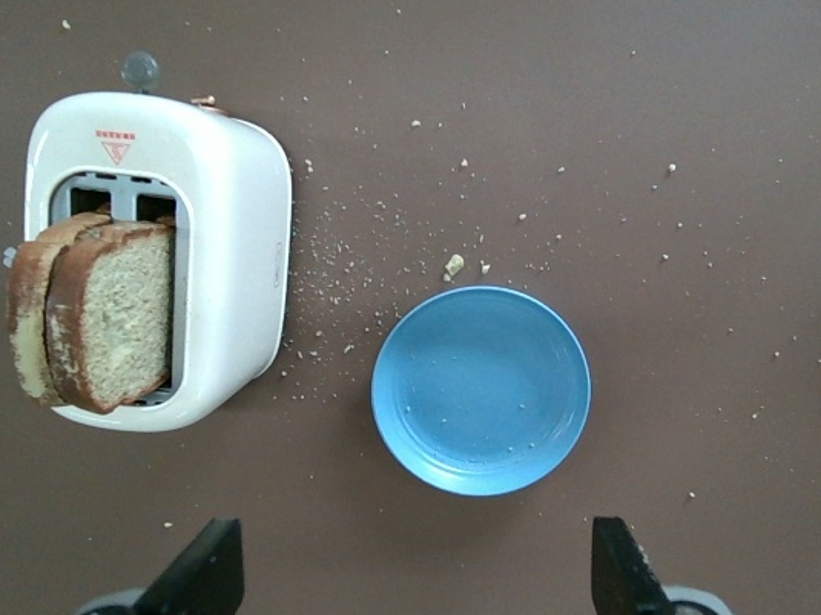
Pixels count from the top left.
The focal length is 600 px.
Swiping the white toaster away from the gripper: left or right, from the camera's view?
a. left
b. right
a
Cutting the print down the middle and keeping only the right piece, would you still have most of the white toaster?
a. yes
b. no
b
